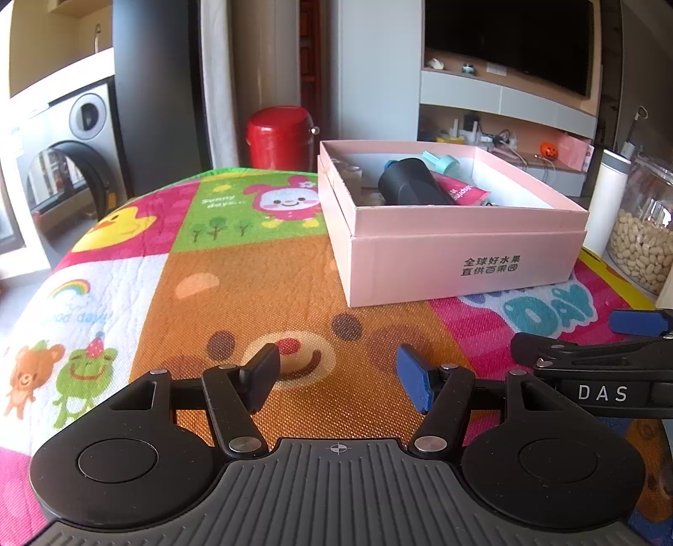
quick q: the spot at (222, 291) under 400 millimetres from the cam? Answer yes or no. yes
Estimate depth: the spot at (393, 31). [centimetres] 124.5
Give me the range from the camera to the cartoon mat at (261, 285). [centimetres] 22.1
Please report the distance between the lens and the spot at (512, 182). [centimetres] 28.6
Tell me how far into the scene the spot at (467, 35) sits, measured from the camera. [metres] 1.365
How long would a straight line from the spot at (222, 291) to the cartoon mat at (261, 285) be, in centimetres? 2.9
